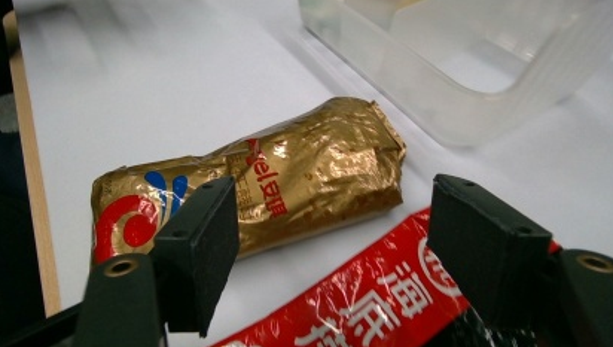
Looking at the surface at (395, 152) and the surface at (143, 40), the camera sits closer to the surface at (395, 152).
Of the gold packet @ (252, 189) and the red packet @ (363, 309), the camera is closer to the red packet.
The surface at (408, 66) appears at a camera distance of 204 mm.
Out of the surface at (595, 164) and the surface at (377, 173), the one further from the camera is the surface at (595, 164).
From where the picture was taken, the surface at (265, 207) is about 166 mm away.
